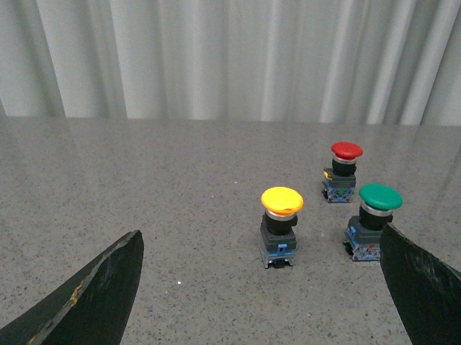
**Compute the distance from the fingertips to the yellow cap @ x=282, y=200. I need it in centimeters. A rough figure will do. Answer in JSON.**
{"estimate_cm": 16}

